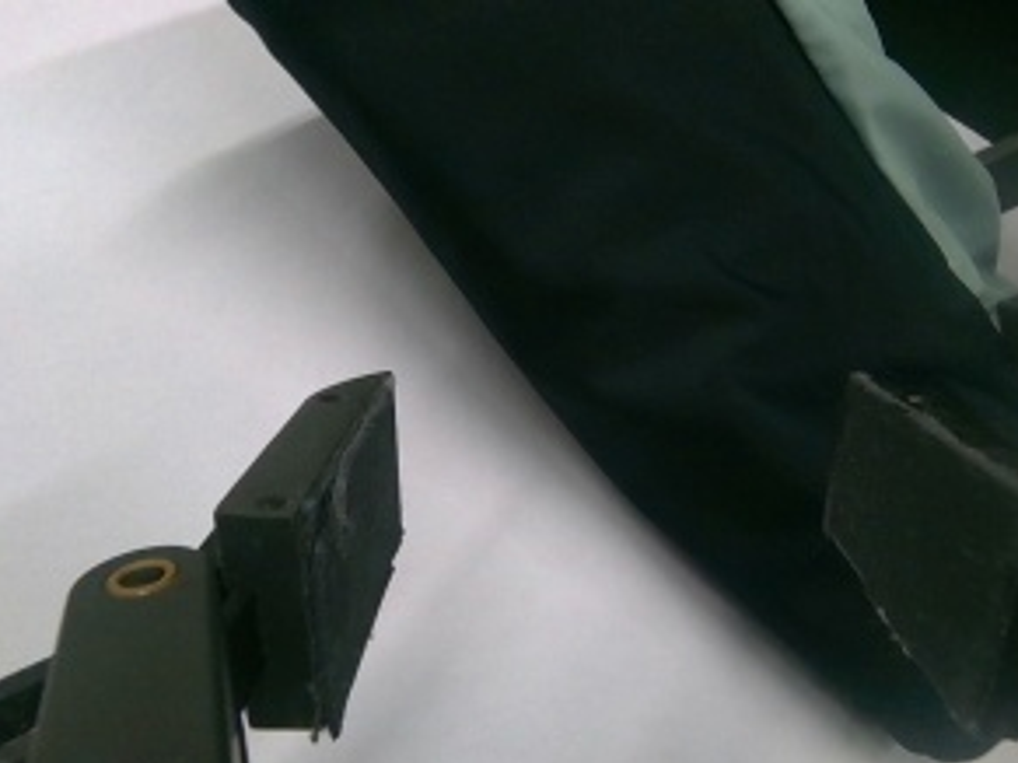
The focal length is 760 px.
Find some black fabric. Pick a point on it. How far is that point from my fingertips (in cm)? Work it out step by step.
Where the fingertips would meet: at (606, 433), depth ~ 11.2 cm
Black fabric: at (606, 145), depth ~ 17.0 cm
Ahead = object depth - fingertip depth = 17.0 - 11.2 = 5.8 cm
Right of the fingertips ~ 0.5 cm
Down from the fingertips ~ -6.4 cm
Total distance = sqrt(ahead**2 + right**2 + down**2) = sqrt(5.8**2 + 0.5**2 + (-6.4)**2) = 8.7 cm
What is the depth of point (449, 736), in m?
0.150
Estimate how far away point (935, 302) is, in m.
0.175
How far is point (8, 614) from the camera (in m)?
0.139
